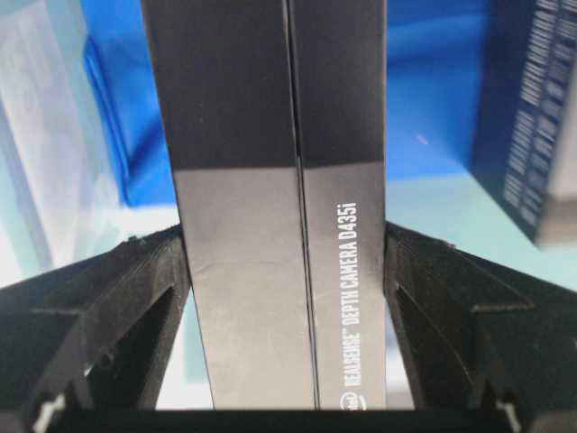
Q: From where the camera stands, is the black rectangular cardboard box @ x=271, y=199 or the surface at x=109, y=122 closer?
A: black rectangular cardboard box @ x=271, y=199
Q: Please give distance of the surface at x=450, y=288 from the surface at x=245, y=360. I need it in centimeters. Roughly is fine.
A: 6
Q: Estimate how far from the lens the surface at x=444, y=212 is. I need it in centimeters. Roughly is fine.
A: 36
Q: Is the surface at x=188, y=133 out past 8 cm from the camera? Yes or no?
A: Yes.
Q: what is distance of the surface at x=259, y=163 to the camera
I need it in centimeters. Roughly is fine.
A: 13
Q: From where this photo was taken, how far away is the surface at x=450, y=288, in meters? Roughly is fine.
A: 0.10
